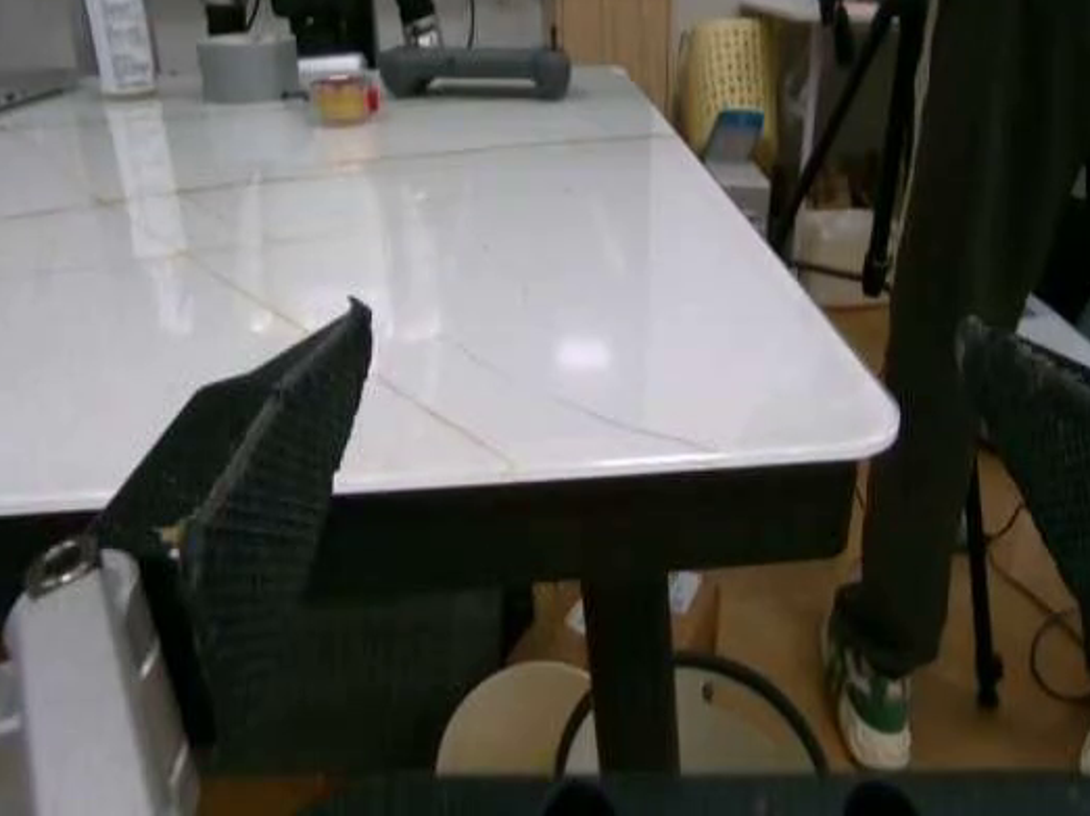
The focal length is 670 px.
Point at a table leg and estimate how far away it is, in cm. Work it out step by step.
Location: (627, 616)
Opposite edges: (592, 679), (671, 673)
Apparent size = √((671 − 592)² + (679 − 673)²) = 79 px
Actual size ≈ 4.2 cm
Distance from the camera = focal length × actual size / apparent size = 670 × 4.2 / 79 = 35.6 cm
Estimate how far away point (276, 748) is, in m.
1.007
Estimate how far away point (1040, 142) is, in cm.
70.6
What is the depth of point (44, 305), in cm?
32.1
